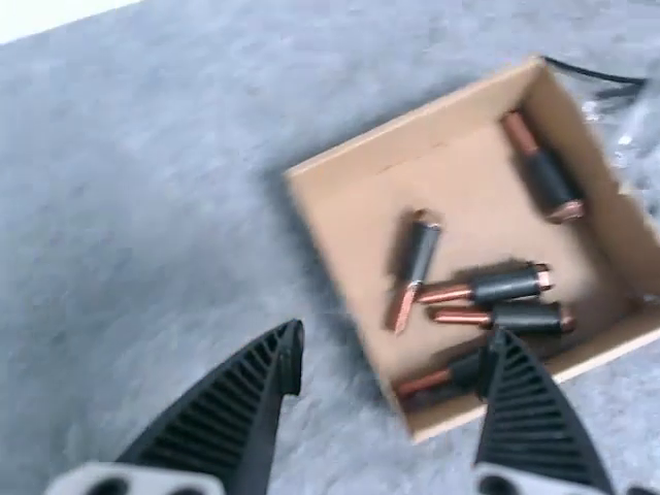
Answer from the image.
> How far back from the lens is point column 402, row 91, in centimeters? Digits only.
30.9
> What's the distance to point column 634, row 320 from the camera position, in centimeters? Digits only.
24.8
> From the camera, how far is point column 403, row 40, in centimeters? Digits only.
31.7
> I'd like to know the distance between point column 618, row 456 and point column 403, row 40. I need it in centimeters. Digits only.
28.2
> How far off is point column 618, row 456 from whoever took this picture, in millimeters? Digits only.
249
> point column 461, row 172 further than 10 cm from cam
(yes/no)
yes
